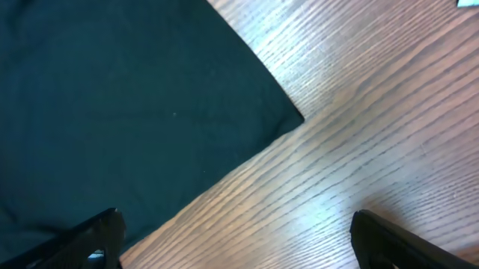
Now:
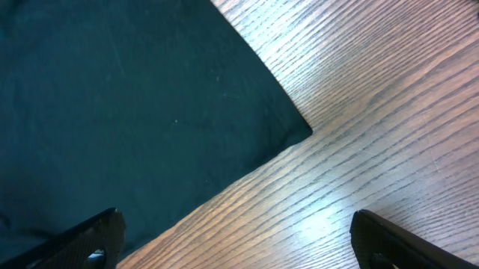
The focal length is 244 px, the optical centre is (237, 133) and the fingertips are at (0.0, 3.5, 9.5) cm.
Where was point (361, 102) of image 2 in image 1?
[350, 90]
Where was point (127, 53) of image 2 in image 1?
[126, 51]
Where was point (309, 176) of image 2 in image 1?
[302, 164]
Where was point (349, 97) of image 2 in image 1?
[338, 85]
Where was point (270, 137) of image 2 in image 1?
[263, 127]
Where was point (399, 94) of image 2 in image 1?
[385, 81]
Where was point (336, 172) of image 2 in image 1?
[328, 159]
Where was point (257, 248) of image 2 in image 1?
[254, 237]
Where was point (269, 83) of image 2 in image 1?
[261, 74]
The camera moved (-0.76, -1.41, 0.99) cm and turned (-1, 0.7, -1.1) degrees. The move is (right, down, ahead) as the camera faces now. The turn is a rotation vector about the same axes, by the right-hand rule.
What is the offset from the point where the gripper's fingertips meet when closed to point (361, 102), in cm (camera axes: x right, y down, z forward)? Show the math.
Match in image 1: (350, 90)
Lens distortion: small
Without the rotation = (350, 90) rotated by (1, -0.7, 1.1) degrees = (348, 88)
Shift in y = 88 - 102 = -14 px
Pixels from centre = 88 - 133 = -45 px
Depth = (focal length * move down - pixels from centre * move ahead) / shift = (244 * (-1.41) - (-45) * 0.99) / (-14) = (-344.04 - (-44.55)) / (-14) = -299.49 / (-14) = 21.4 cm
Right of the camera = (x - centre x) * depth / focal length = (361 - 237) * 21.4 / 244 = 10.9 cm
Down from the camera = (y - centre y) * depth / focal length = (102 - 133) * 21.4 / 244 = -2.7 cm
Offset = (right, down, depth) - fingertips = (10.9, -2.7, 21.4) - (0.0, 3.5, 9.5) = (10.9, -6.2, 11.9) cm
Between the fingers? no
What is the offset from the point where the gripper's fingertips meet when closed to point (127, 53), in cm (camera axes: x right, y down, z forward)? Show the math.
Match in image 1: (126, 51)
Lens distortion: small
Without the rotation = (126, 51) rotated by (1, -0.7, 1.1) degrees = (123, 44)
Shift in y = 44 - 53 = -9 px, too small to triangulate
Depth: about 25.5 cm
Right of the camera: about -11.6 cm
Down from the camera: about -8.5 cm
Offset = (right, down, depth) - fingertips = (-11.6, -8.5, 25.5) - (0.0, 3.5, 9.5) = (-11.6, -12.0, 16.0) cm
Between the fingers? no
